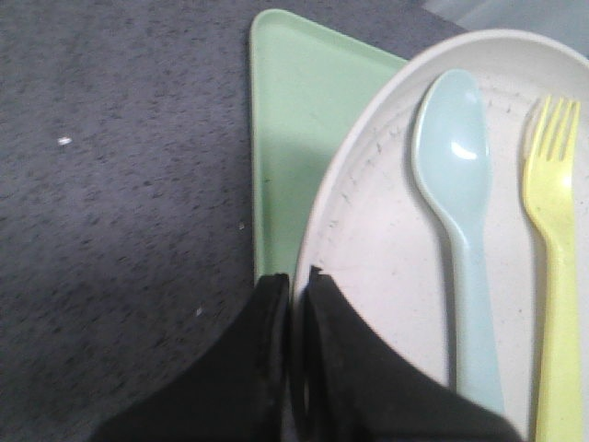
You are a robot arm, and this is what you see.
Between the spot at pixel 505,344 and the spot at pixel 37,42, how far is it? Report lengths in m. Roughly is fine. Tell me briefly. 0.29 meters or so.
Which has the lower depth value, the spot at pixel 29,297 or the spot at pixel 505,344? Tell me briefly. the spot at pixel 505,344
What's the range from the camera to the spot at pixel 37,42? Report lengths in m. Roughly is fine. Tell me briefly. The camera is 0.26 meters from the spot at pixel 37,42.
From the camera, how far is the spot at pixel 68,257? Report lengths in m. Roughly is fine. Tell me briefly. Looks like 0.23 meters.
